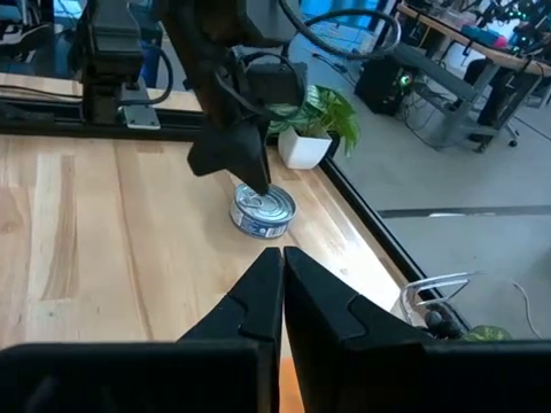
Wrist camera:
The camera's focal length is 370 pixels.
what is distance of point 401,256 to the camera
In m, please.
0.532 m.

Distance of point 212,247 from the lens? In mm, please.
453 mm.

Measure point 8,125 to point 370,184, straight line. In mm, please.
2233 mm.

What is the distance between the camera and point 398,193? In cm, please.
250.8 cm.

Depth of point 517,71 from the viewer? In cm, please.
300.2 cm.

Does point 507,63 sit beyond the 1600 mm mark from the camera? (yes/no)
Yes.

